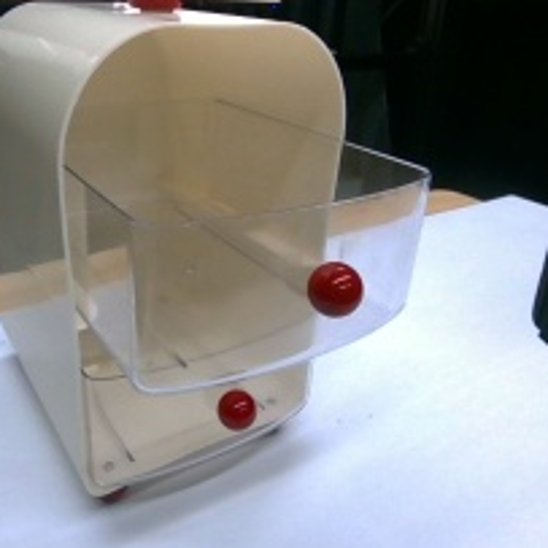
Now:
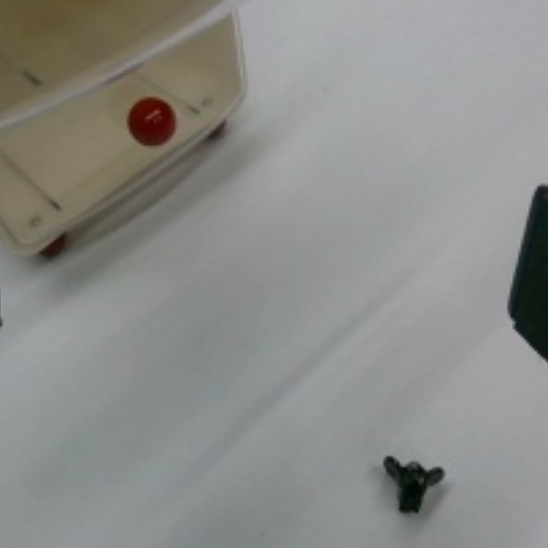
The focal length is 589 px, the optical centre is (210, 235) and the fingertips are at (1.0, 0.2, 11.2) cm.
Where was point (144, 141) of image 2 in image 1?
[226, 423]
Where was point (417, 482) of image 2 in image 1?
out of view
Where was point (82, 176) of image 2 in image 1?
[158, 436]
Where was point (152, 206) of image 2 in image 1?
[207, 480]
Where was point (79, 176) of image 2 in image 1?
[156, 435]
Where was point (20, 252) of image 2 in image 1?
[91, 490]
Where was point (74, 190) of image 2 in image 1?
[147, 446]
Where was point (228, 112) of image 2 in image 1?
[290, 414]
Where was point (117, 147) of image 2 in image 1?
[192, 419]
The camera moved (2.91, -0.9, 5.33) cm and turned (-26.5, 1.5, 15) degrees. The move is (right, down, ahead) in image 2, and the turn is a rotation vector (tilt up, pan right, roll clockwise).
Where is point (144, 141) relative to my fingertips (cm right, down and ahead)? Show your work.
Match in image 1: (226, 423)
Lens distortion: small
With the camera's turn undone = (226, 423) rotated by (26.5, -1.5, -15) degrees = (221, 139)
Parallax in x = 221 − 144 = 77 px
Pixels from centre = 221 − 210 = 11 px
Depth = (focal length × move right − pixels from centre × move ahead) ÷ parallax = (589 × 2.91 − 11 × 5.33) ÷ 77 = (1713.99 − 58.63) ÷ 77 = 1655.36 ÷ 77 = 21.5 cm
Right of the camera = (x − centre x) × depth ÷ focal length = (144 − 210) × 21.5 ÷ 589 = -2.4 cm
Down from the camera = (y − centre y) × depth ÷ focal length = (141 − 235) × 21.5 ÷ 589 = -3.4 cm
From the fingertips = (right, down, depth) − fingertips = (-2.4, -3.4, 21.5) − (1.0, 0.2, 11.2) = (-3.4, -3.6, 10.3) cm
Between the fingers? no
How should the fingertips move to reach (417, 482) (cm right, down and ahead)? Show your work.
Match in image 1: out of view, so can't triangulate
Estimated depth ≈ 16.2 cm
Right of the camera = (x − centre x) × depth ÷ focal length = (417 − 210) × 16.2 ÷ 589 = 5.7 cm
Down from the camera = (y − centre y) × depth ÷ focal length = (482 − 235) × 16.2 ÷ 589 = 6.8 cm
From the fingertips = (right, down, depth) − fingertips = (5.7, 6.8, 16.2) − (1.0, 0.2, 11.2) = (4.7, 6.6, 5.0) cm
Between the fingers? no
